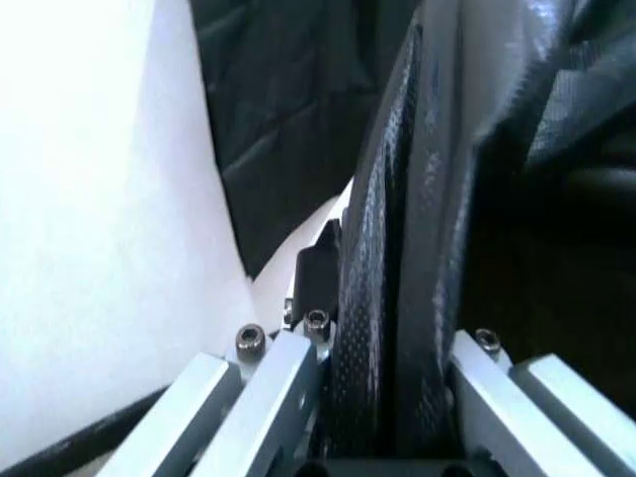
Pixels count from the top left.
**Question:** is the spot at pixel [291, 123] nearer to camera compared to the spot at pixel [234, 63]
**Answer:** no

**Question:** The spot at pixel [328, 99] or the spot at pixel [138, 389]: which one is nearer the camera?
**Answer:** the spot at pixel [328, 99]

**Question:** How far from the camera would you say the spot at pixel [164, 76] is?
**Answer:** 32.4 centimeters

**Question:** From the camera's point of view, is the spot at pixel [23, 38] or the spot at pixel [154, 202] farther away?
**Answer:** the spot at pixel [154, 202]

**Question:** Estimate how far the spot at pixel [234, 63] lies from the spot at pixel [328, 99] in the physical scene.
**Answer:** 11.7 centimeters

